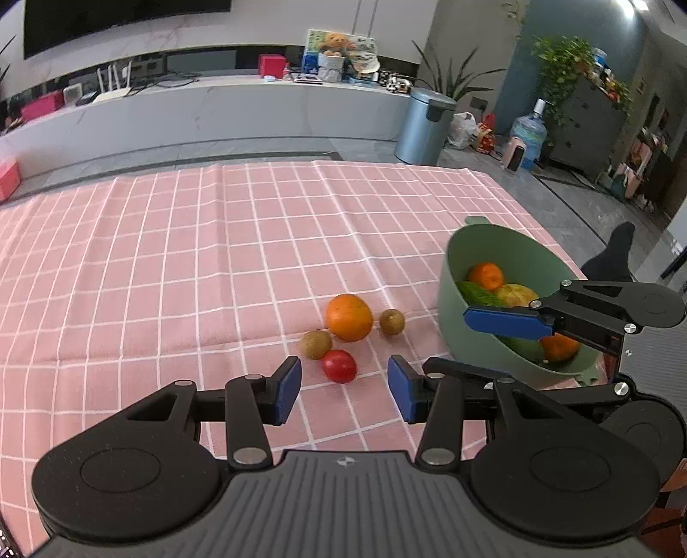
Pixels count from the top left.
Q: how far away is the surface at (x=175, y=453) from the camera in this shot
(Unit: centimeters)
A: 5.4 cm
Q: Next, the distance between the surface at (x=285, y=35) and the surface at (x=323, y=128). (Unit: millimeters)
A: 598 mm
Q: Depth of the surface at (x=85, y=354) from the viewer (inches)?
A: 8.6 in
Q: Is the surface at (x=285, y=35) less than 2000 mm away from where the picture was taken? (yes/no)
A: yes
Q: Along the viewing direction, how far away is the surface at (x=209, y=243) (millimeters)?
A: 344 mm
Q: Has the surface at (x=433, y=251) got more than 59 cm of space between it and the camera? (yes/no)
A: no
